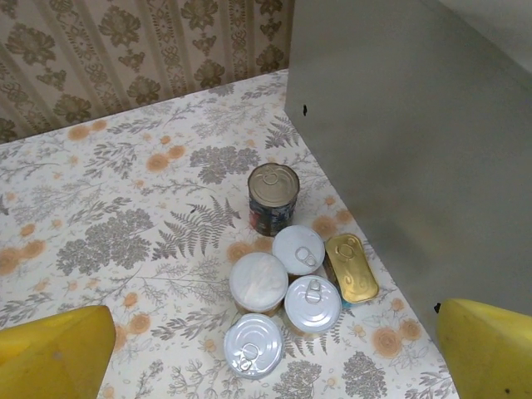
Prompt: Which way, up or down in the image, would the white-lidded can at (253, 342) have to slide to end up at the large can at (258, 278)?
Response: up

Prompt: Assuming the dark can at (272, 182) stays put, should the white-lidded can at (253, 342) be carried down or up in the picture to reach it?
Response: up

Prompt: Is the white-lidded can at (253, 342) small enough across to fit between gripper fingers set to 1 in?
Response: no

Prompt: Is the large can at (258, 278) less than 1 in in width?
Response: no

